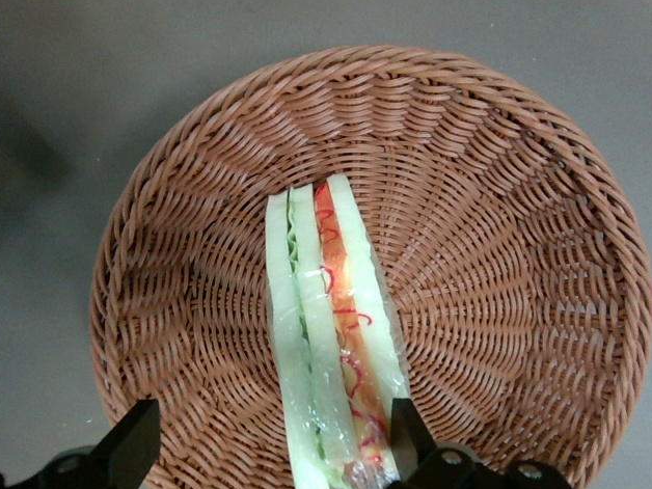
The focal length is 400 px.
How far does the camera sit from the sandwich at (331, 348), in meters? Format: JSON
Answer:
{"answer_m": 0.158}
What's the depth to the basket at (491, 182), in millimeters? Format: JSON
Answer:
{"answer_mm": 239}
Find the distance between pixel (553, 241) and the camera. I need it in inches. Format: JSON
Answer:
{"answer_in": 9.1}
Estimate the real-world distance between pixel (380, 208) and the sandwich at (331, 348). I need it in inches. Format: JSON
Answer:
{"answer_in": 4.4}
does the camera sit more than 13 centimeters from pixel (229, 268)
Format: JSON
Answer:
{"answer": true}
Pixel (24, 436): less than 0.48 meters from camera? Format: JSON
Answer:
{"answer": true}
